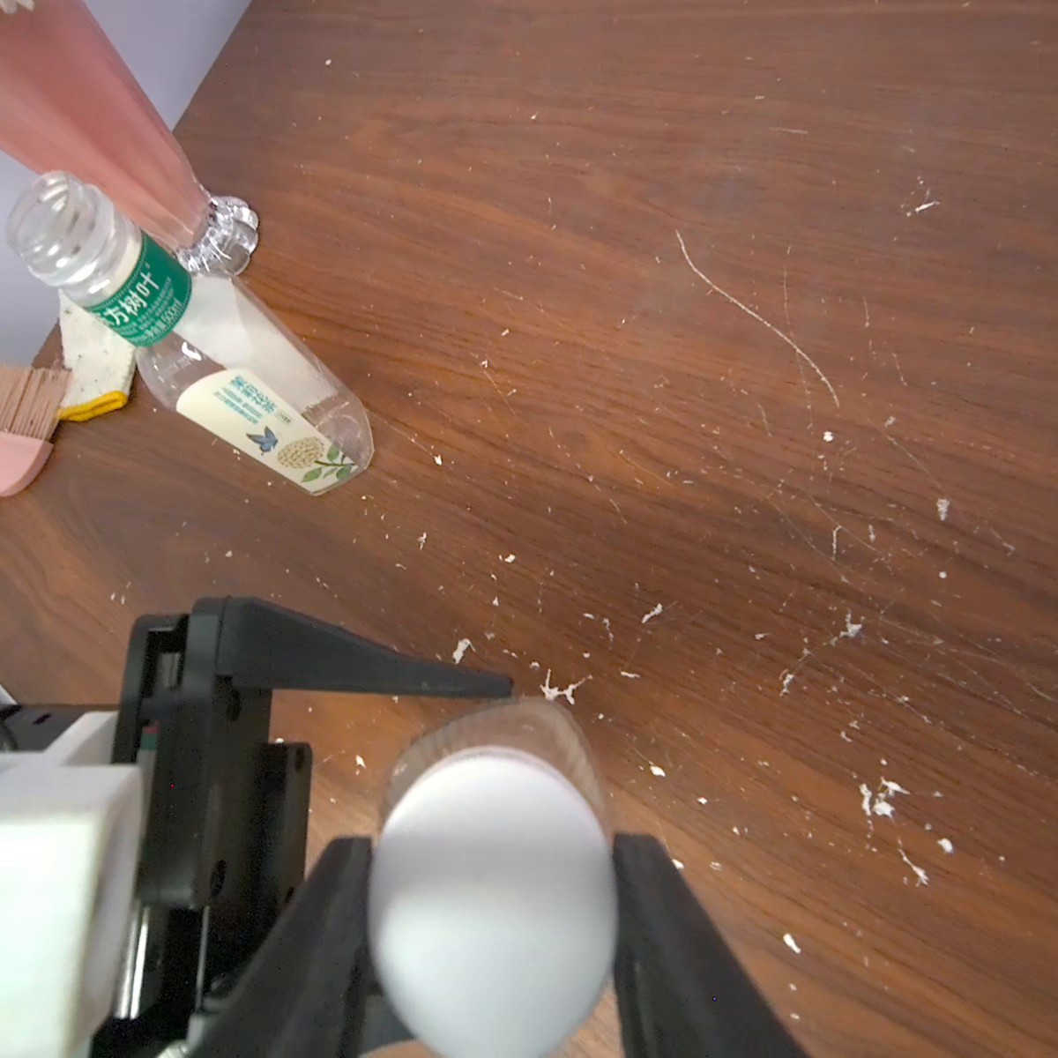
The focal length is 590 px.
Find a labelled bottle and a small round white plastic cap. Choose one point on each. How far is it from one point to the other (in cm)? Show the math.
Labelled bottle: at (228, 368), depth ~ 28.8 cm
Small round white plastic cap: at (493, 920), depth ~ 8.3 cm
Offset in the image plane ~ 17.3 cm
Depth offset = 28.8 - 8.3 = 20.5 cm
Total distance = sqrt(offset in the image plane**2 + depth offset**2) = sqrt(17.3**2 + 20.5**2) = 26.8 cm
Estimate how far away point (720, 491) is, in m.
0.315
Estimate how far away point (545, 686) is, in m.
0.315
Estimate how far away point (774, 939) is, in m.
0.252
